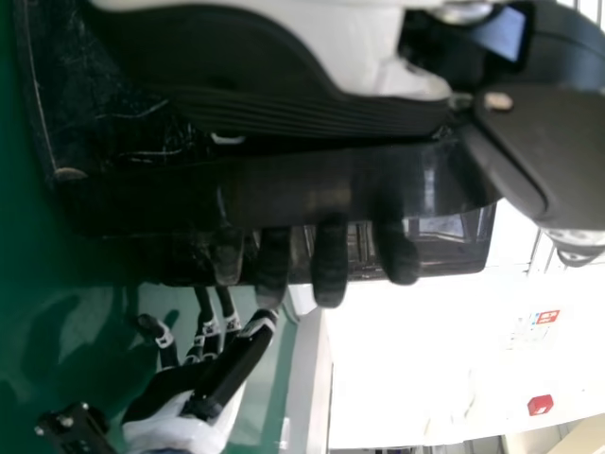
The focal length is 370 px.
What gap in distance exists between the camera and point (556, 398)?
800 millimetres

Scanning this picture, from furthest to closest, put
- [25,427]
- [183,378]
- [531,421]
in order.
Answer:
[531,421], [183,378], [25,427]

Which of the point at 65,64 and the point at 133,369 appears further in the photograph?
the point at 133,369

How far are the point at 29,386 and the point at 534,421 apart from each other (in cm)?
111.1

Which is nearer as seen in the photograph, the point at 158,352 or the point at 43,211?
the point at 43,211

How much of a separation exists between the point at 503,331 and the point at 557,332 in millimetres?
146

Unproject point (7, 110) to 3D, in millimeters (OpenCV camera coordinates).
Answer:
(-155, -55, 147)

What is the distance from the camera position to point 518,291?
0.675 m

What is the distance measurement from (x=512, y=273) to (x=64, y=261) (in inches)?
28.19

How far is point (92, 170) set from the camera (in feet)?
0.575

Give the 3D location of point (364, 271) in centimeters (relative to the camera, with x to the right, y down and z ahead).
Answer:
(3.8, 3.8, 25.3)

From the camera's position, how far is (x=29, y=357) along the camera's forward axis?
15.8 cm

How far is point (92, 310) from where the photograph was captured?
0.211 meters

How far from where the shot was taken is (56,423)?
0.122 meters

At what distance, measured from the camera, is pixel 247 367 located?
213mm

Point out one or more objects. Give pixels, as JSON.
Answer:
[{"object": "oven", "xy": [285, 184]}]

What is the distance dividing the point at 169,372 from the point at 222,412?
0.069m

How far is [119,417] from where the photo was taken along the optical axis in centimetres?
22.3
